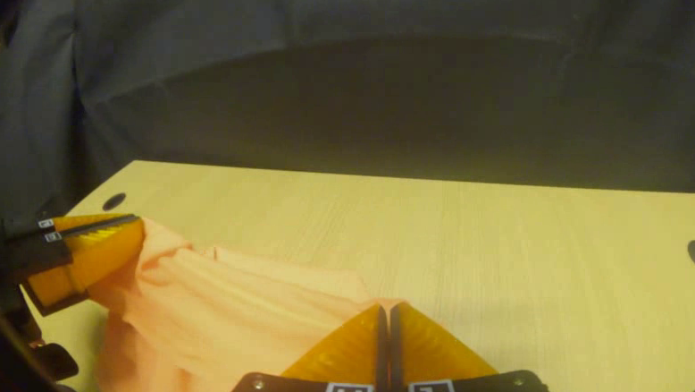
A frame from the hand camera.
I need the depth offset of point (x=161, y=73) relative to point (x=378, y=130), please.
[a] 2.7 centimetres
[b] 12.9 centimetres
[c] 5.9 centimetres
[d] 1.2 centimetres
c
Distance of point (x=368, y=66) from the lens?
[a] 47.8 centimetres
[b] 27.0 centimetres
[c] 84.8 centimetres
[d] 15.2 centimetres
b
Looking at this photo, what's the depth of point (x=508, y=5)?
[a] 29.2 centimetres
[b] 46.4 centimetres
[c] 18.4 centimetres
c
Depth check: is point (x=177, y=83) in front of point (x=446, y=92) from the camera's point of view?
[a] Yes
[b] No
b
Point (x=197, y=119): more than 20 centimetres from the lens or not?
[a] No
[b] Yes
b
How far does point (x=508, y=5) sit from point (x=161, y=73)?
[a] 33.0 centimetres
[b] 50.8 centimetres
[c] 21.4 centimetres
b
